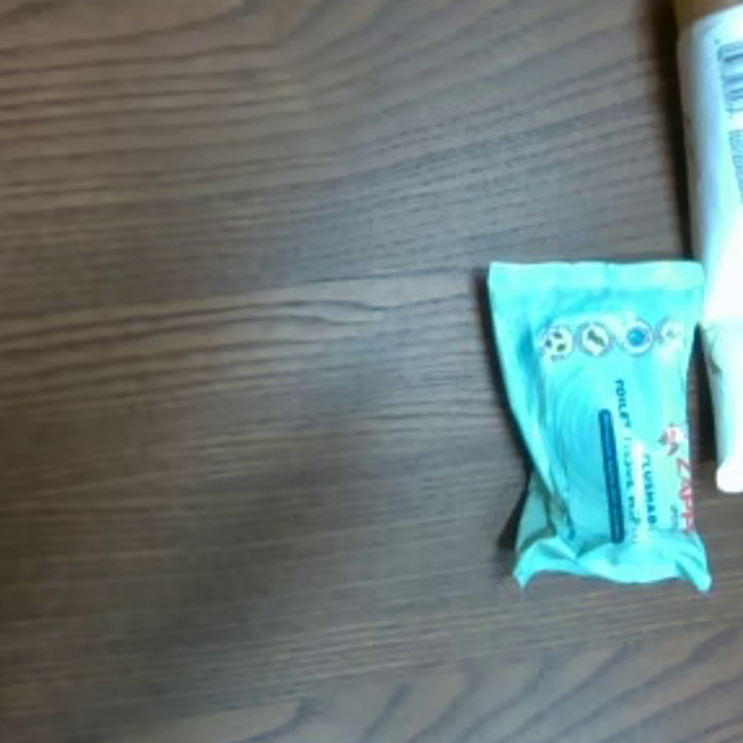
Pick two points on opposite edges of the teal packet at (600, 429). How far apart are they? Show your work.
Actual span ≈ 12.1 cm
Opposite edges: (596, 262), (604, 578)
Span in the image = √((604 − 596)² + (578 − 262)²) = 316 px
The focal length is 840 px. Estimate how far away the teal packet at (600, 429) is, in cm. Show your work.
Distance from the camera = focal length × actual span / span in the image = 840 × 12.1 / 316 = 32.2 cm
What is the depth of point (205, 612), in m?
0.33
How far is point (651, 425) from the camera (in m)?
0.32
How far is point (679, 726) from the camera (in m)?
0.35
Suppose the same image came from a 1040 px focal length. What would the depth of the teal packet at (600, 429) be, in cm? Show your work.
Distance from the camera = focal length × actual span / span in the image = 1040 × 12.1 / 316 = 39.8 cm
